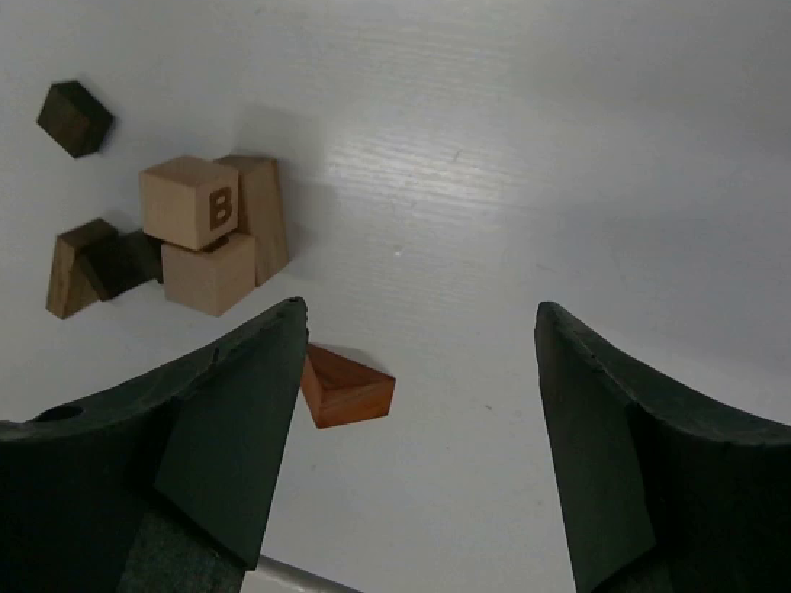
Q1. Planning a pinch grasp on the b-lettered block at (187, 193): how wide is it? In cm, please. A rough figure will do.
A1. I'd put it at 4 cm.

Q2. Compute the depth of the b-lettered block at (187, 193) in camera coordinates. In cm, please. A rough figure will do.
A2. 24 cm or so.

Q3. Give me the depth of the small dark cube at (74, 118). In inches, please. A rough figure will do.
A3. It's 12 in away.

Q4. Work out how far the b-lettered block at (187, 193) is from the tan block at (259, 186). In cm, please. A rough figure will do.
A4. approx 4 cm

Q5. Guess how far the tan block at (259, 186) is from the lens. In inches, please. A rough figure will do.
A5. I'd estimate 11 in.

